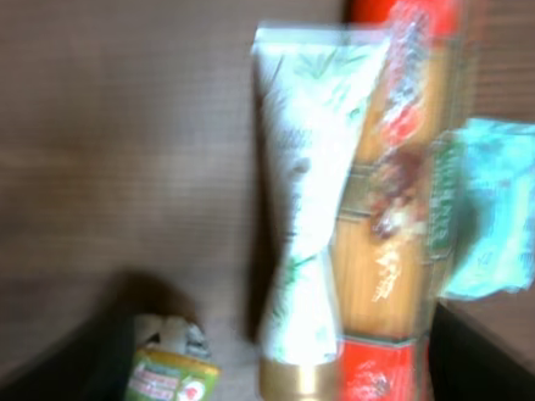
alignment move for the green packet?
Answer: 5.0 cm left, 10.2 cm down
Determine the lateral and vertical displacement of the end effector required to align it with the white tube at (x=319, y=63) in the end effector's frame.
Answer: 2.5 cm right, 3.5 cm up
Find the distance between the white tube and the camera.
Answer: 21.6 cm
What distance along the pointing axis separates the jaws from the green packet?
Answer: 6.4 cm
